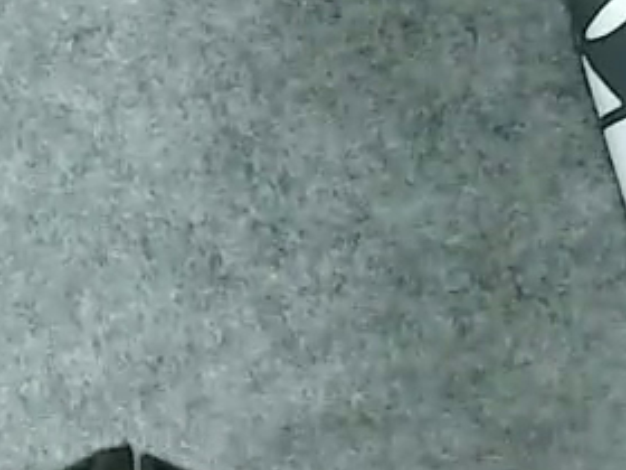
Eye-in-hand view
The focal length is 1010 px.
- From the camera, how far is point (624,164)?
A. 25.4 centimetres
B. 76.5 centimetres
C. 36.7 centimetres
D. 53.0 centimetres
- A. 25.4 centimetres
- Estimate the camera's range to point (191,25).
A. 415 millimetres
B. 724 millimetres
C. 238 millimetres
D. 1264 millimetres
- C. 238 millimetres
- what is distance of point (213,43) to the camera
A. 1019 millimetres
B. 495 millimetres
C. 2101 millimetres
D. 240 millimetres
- D. 240 millimetres
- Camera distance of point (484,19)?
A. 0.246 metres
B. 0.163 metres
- A. 0.246 metres
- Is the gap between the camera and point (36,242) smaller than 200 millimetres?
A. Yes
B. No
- B. No
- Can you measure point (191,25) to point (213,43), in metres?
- 0.007 metres
